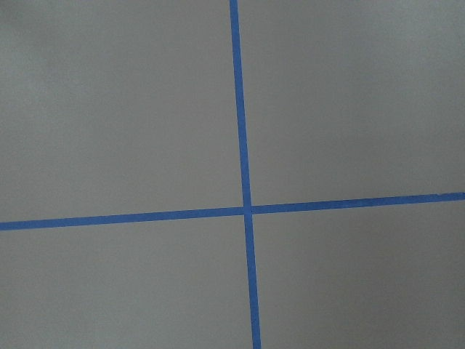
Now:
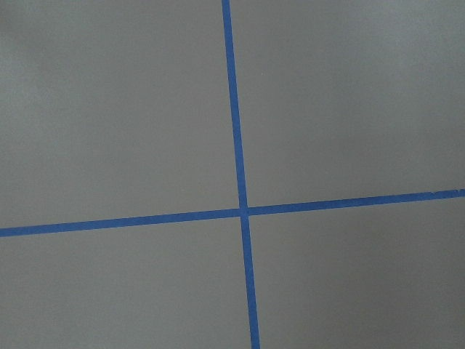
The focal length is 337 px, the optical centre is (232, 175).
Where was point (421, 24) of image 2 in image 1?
[434, 20]
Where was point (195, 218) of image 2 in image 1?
[198, 215]
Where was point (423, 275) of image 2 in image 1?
[425, 277]
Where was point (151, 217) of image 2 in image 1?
[156, 213]
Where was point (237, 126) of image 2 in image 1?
[243, 124]
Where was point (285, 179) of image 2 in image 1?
[290, 178]
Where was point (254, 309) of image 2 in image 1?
[256, 306]
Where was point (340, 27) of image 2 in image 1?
[350, 23]
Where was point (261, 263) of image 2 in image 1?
[263, 261]
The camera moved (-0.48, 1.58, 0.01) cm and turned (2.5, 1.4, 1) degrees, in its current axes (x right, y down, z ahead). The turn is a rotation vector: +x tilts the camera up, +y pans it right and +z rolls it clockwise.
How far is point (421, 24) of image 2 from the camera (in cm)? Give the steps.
Same point in image 1: (434, 20)
Lens distortion: small
Without the rotation = (434, 20) rotated by (-2.5, -1.4, -1) degrees = (417, 36)
Disparity in y = 36 − 24 = 12 px
Pixels from centre = 36 − 175 = -139 px
Depth = (focal length × move down − pixels from centre × move ahead) / disparity = (337 × 1.58 − (-139) × 0.01) / 12 = (532.46 − (-1.39)) / 12 = 533.85 / 12 = 44.5 cm
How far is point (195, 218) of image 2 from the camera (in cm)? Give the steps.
Same point in image 1: (198, 215)
Lens distortion: small
Without the rotation = (198, 215) rotated by (-2.5, -1.4, -1) degrees = (190, 231)
Disparity in y = 231 − 218 = 13 px
Pixels from centre = 231 − 175 = 56 px
Depth = (focal length × move down − pixels from centre × move ahead) / disparity = (337 × 1.58 − 56 × 0.01) / 13 = (532.46 − 0.56) / 13 = 531.9 / 13 = 40.9 cm
